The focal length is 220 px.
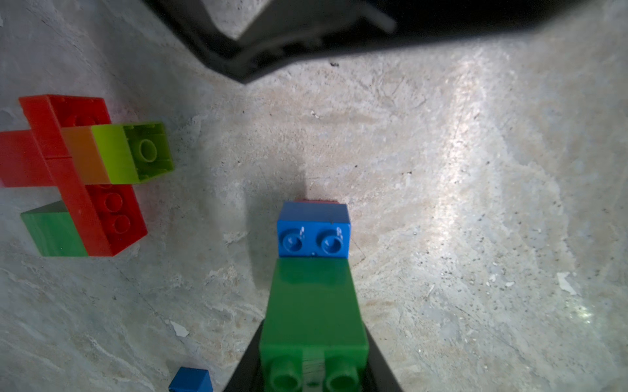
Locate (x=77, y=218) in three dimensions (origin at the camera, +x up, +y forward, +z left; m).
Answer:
(-0.011, 0.138, 0.146)

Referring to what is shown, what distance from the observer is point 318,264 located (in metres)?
0.090

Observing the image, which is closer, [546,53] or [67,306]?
[546,53]

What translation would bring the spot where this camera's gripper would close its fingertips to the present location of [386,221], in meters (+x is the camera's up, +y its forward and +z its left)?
(0.037, 0.056, -0.052)

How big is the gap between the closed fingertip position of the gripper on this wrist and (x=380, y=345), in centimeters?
13.5

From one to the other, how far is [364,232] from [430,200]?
0.152ft

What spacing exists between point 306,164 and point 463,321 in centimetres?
17.0

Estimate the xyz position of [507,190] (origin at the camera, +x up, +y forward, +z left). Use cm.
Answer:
(0.5, 13.6, -12.2)

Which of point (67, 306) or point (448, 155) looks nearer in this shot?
point (448, 155)

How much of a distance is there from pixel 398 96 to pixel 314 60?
5.0 cm

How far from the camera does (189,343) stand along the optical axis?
21.9 cm

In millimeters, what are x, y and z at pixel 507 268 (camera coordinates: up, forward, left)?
(-45, 154, -139)

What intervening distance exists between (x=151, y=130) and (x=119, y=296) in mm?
162

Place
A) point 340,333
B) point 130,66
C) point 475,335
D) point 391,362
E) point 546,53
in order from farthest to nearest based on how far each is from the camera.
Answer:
1. point 391,362
2. point 475,335
3. point 130,66
4. point 546,53
5. point 340,333

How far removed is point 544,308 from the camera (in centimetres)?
16.3

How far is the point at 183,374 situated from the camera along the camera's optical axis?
8.88 inches

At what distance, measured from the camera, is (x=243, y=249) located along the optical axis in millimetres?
171

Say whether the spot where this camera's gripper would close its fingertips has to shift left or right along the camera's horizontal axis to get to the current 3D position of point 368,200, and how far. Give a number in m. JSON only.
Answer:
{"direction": "right", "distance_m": 0.039}

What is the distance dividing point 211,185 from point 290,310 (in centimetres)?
11.2

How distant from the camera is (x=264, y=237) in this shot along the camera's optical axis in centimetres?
16.5

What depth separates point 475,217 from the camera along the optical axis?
5.65 inches

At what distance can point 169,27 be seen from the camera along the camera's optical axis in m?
0.122

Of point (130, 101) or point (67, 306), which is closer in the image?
point (130, 101)

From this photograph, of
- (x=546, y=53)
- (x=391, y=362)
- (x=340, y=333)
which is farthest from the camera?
(x=391, y=362)

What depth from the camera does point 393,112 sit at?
0.126 metres

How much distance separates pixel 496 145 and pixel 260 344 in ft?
0.505

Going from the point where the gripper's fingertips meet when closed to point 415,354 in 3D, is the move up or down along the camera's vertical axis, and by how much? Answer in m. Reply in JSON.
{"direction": "down", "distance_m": 0.077}
